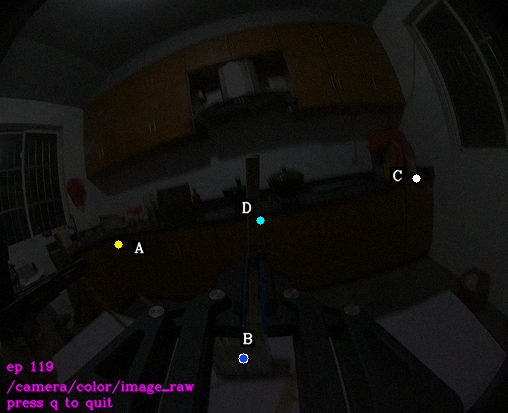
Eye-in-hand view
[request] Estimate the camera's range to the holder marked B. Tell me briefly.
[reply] It's about 0.29 m away.
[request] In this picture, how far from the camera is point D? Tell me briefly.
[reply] Looks like 1.45 m.
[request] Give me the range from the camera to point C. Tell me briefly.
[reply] Estimated at 1.26 m.
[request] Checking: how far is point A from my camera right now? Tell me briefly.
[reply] 1.65 m from the camera.
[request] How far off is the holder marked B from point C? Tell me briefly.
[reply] I get 1.83 m.
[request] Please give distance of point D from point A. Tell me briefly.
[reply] I get 1.51 m.
